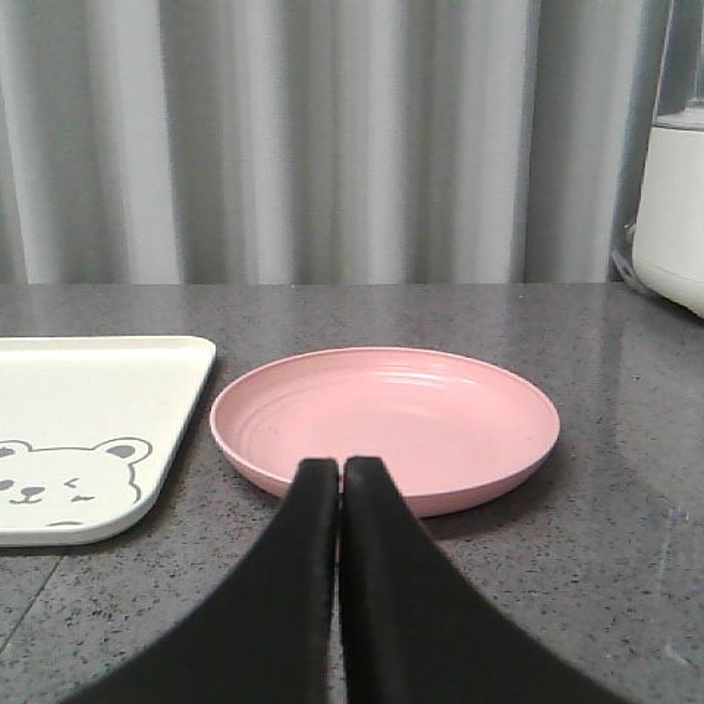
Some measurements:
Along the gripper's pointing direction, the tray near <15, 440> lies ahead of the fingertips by 28.6 cm.
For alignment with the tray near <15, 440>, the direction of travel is left.
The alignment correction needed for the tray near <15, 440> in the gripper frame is 19.3 cm left and 14.8 cm down.
